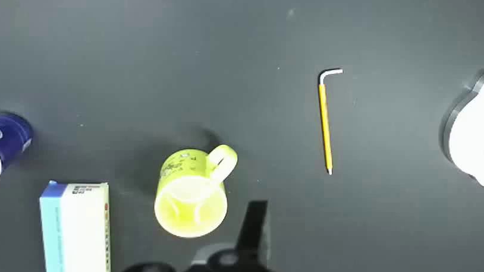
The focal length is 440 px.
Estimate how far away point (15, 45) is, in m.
0.506
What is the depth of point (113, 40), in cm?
53.0
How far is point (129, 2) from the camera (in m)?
0.518
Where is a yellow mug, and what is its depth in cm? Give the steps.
Position in the image: (189, 201)
Opposite edges: (183, 237), (202, 151)
Span in pixels = √((202 − 183)² + (237 − 151)²) = 88 px
True span ≈ 11.8 cm
Distance from the camera = focal length × true span ÷ span in pixels = 440 × 11.8 ÷ 88 = 59.0 cm
